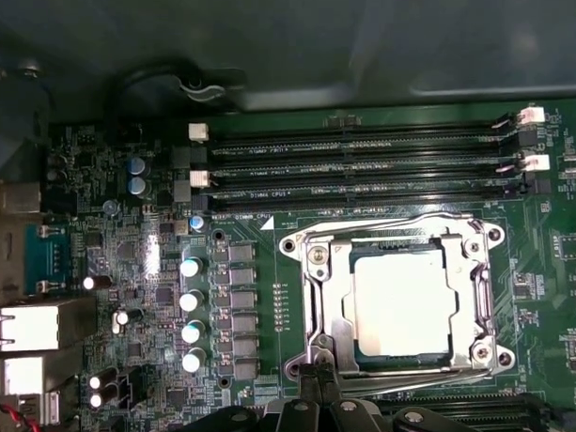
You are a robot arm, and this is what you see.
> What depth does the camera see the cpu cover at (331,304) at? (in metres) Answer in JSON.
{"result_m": 0.162}
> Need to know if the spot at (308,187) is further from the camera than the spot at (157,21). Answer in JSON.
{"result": true}
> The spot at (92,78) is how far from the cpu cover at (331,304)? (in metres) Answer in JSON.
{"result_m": 0.131}
